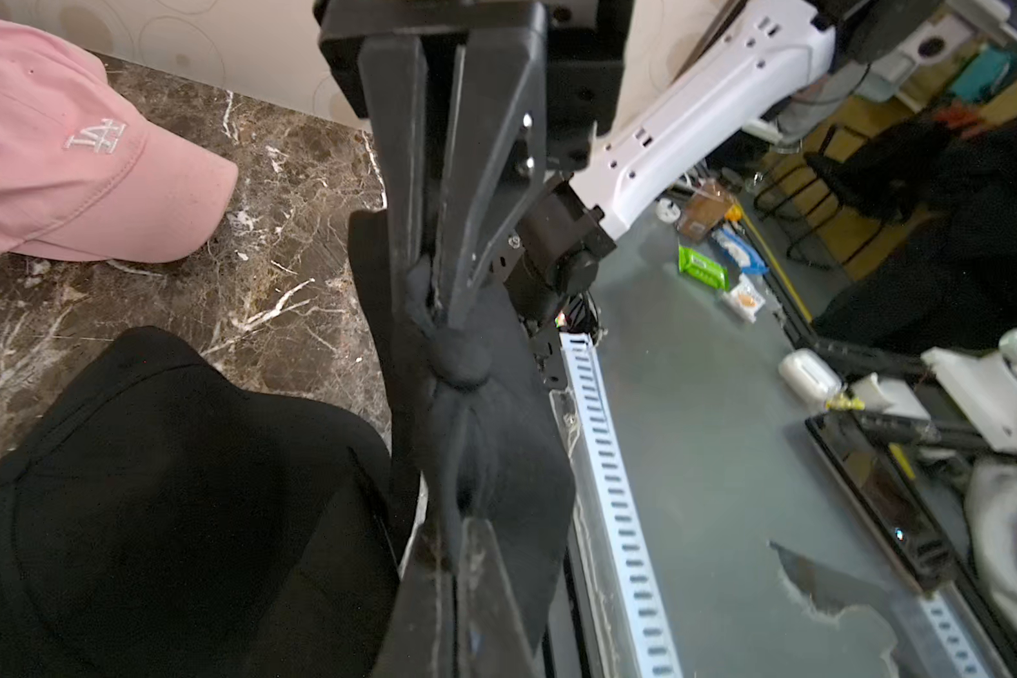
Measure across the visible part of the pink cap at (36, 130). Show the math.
Physical span ≈ 18.0 cm
Opposite edges: (33, 254), (39, 30)
Apparent span = √((39 - 33)² + (254 - 30)²) = 224 px
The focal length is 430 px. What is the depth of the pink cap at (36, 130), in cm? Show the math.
Depth = focal length · physical span / apparent span = 430 · 18.0 / 224 = 34.6 cm
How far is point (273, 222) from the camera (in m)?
0.454
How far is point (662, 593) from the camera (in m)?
0.362
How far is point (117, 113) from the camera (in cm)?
35.8
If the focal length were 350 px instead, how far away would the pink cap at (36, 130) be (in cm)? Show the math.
Depth = focal length · physical span / apparent span = 350 · 18.0 / 224 = 28.1 cm
